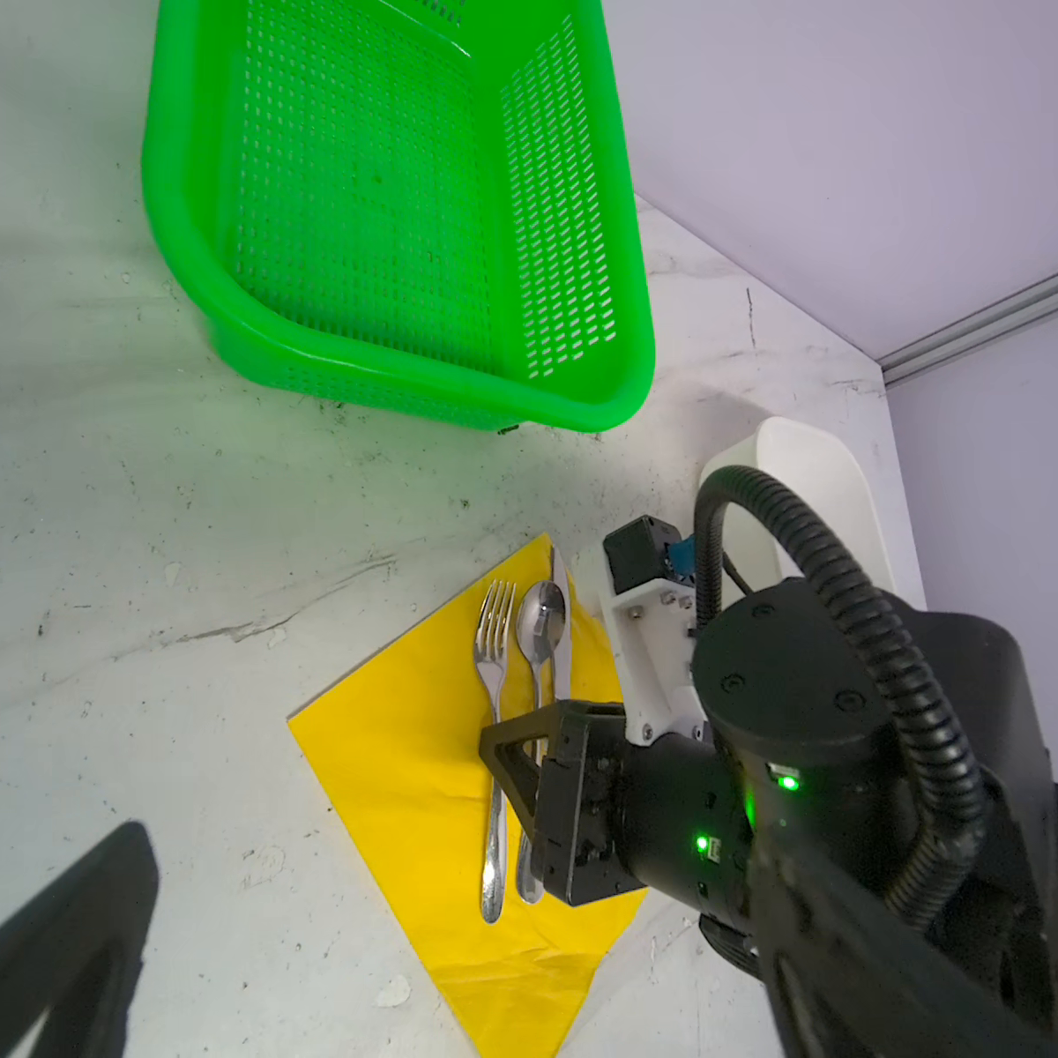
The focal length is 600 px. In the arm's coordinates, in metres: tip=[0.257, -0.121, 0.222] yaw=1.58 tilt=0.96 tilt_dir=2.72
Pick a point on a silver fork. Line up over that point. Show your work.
Silver fork: pixel (502, 592)
Going straight down, the gripper lands at: (211, 807)
Error right in the picture ≈ 0.150 m
Error up in the picture ≈ 0.107 m
Picture right, in the arm's axes = (cos(yaw), sin(yaw)) = (cos(1.58), sin(1.58)) = (-0.009, 1.000)
Picture up, in the arm's axes = (-sin(yaw), cos(yaw)) = (-1.000, -0.009)
Move = error right × picture right + error up × picture up = 0.150 × (-0.009, 1.000) + 0.107 × (-1.000, -0.009) = (-0.108, 0.149) m
Goal = tip + move = (0.257, -0.121) + (-0.108, 0.149) = (0.149, 0.028) m
Distance to move = √((-0.108)² + 0.149²) = 0.184 m
Lined up already (within 0.02 m)? 0.184 ≥ 0.02, so no
